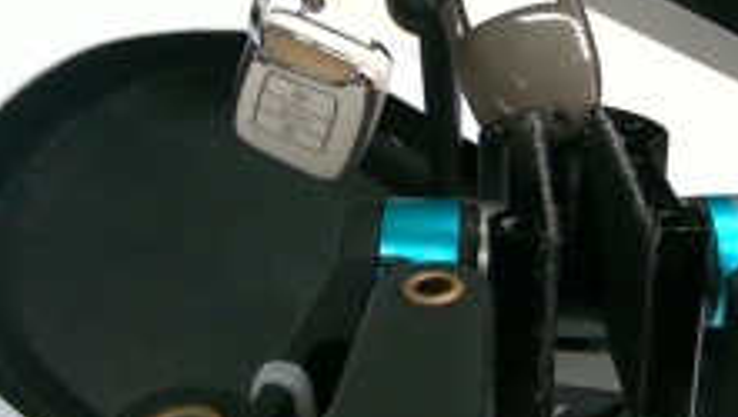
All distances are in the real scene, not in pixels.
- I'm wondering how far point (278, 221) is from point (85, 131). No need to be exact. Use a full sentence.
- Measured in 3D, the distance from point (85, 131) to point (278, 221) is 9 cm.
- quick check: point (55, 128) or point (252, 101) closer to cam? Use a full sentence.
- Of the two, point (55, 128) and point (252, 101), the one nearest the camera is point (252, 101).
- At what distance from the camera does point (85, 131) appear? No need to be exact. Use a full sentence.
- The distance between the lens and point (85, 131) is 31 cm.
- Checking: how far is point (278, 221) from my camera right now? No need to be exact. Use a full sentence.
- By my estimate, point (278, 221) is 29 cm from the camera.
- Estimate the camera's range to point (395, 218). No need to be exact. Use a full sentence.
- The camera is separated from point (395, 218) by 9 cm.
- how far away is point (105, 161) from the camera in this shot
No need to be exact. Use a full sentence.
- The camera is separated from point (105, 161) by 31 cm.
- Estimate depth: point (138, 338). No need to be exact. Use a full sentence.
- Seen from the camera, point (138, 338) lies at a depth of 27 cm.
